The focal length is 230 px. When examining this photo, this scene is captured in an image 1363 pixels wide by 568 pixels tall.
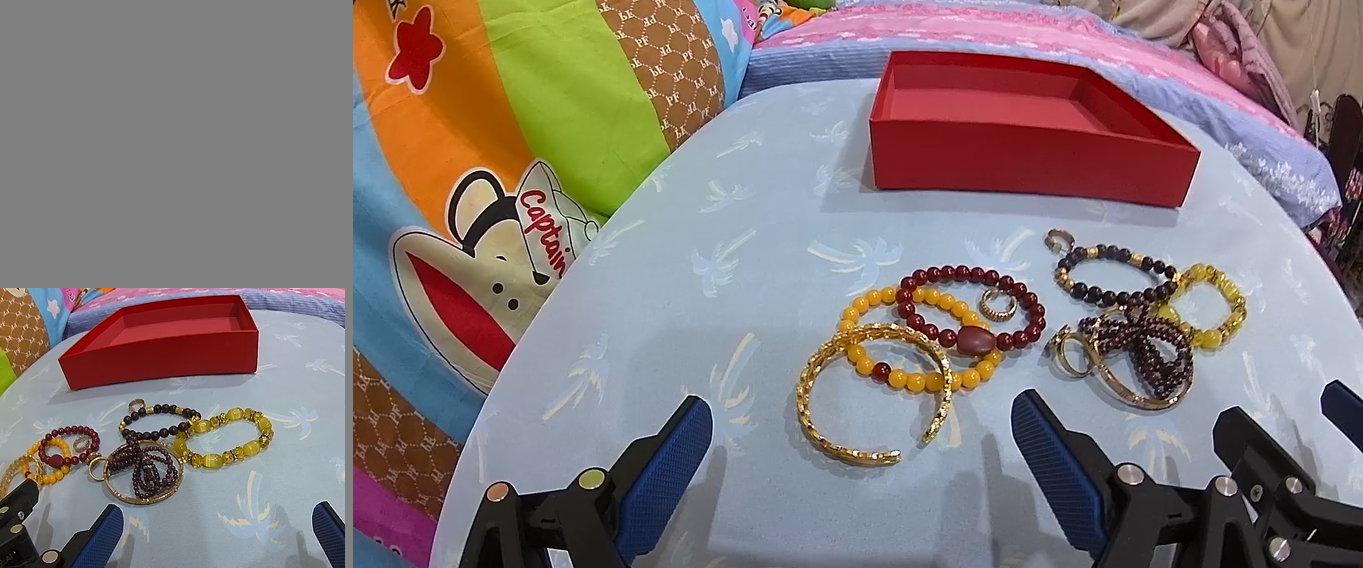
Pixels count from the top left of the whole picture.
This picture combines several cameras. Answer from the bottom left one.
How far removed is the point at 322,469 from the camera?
0.469 ft

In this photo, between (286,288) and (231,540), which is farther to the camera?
(286,288)

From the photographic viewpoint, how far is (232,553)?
11.8 cm

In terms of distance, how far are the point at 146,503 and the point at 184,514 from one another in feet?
0.089

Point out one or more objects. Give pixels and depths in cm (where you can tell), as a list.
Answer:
- gold hoop (144,473)
- yellow-green bead bracelet (227,439)
- empty red box (163,353): 24.5 cm
- dark bead bracelet (159,421)

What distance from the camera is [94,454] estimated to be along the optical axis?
0.631 ft

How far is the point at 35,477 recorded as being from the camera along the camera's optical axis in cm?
18.3

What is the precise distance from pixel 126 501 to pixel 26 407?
0.252m

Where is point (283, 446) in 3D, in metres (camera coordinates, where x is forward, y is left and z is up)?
(0.168, -0.085, -0.014)

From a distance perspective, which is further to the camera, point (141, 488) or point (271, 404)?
point (271, 404)

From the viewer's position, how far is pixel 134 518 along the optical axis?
14.9 centimetres

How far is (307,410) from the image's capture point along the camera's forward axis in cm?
19.2

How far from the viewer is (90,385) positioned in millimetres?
287

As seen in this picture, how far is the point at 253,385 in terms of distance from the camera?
23.3 cm

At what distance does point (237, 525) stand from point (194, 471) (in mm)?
52

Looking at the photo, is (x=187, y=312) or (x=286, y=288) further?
(x=286, y=288)

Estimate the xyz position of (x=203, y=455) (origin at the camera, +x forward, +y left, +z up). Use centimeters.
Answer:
(17.8, -2.3, -2.1)

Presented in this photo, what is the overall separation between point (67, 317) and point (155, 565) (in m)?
0.682
